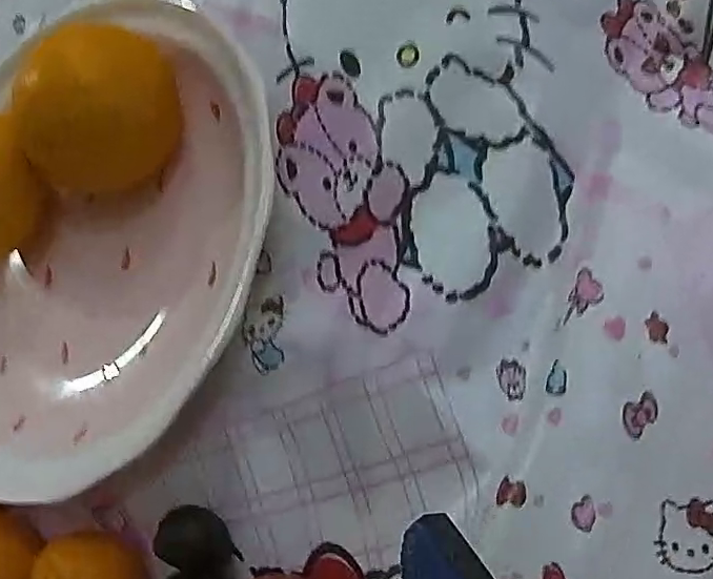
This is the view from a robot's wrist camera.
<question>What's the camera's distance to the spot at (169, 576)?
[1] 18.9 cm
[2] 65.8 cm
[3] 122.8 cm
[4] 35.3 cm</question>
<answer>1</answer>
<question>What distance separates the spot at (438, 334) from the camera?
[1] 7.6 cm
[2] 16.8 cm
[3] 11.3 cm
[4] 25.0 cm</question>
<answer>2</answer>
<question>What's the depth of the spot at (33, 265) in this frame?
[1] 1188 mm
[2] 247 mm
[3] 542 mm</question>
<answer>2</answer>
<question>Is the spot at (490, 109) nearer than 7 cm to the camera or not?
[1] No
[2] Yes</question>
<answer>1</answer>
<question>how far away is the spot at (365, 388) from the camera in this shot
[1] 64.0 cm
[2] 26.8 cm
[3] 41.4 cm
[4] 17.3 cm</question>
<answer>4</answer>
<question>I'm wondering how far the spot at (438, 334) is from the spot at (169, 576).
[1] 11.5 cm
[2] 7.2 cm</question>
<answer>1</answer>
